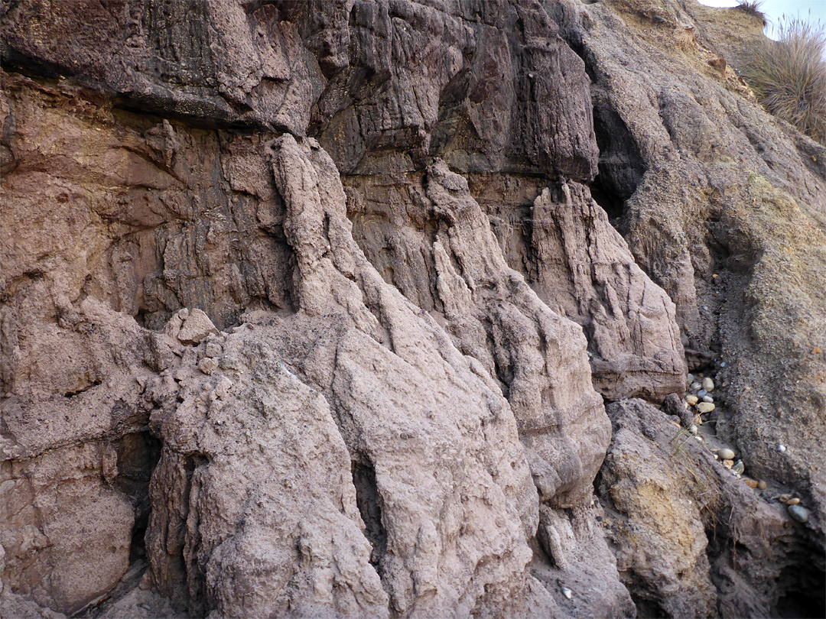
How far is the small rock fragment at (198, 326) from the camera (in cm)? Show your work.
Edge pixels: (179, 340), (209, 318)
Physical span ≈ 22.0 cm
Span in the image = √((209 - 179)² + (340 - 318)²) = 37 px
Focal length ≈ 580 px
Distance from the camera = focal length × physical span / span in the image = 580 × 22.0 / 37 = 344.9 cm
